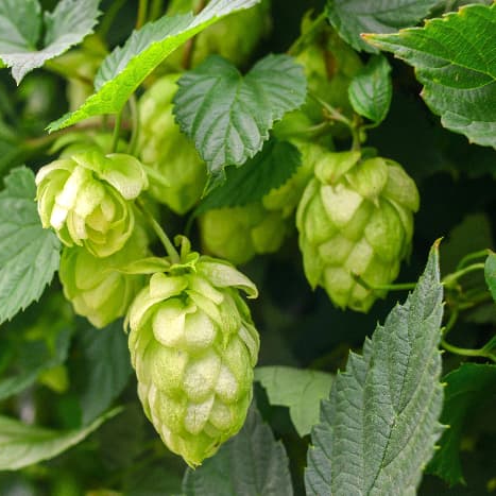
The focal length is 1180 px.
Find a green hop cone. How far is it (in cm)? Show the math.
Position in the image: (193, 353)
Opposite edges: (185, 242), (195, 465)
Size in pixels = √((195 - 185)² + (465 - 242)²) = 223 px
Real size ≈ 4.7 cm
Distance from the camera = focal length × real size / size in pixels = 1180 × 4.7 / 223 = 24.9 cm
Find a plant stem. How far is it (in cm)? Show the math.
Position in the image: (159, 233)
Opposite edges: (138, 199), (178, 261)
Size in pixels = √((178 - 138)² + (261 - 199)²) = 74 px
Real size ≈ 1.7 cm
Distance from the camera = focal length × real size / size in pixels = 1180 × 1.7 / 74 = 27.1 cm
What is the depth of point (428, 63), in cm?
24.8
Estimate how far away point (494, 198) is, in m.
0.34
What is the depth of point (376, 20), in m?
0.27
